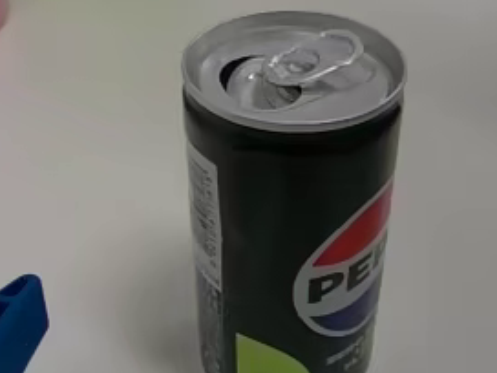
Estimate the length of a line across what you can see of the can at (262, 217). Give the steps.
Actual span ≈ 4.8 cm
Edge pixels: (190, 217), (388, 217)
Apparent span = 388 − 190 = 198 px
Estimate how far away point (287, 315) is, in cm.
17.5
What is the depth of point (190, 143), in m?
0.16
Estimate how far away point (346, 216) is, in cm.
16.2
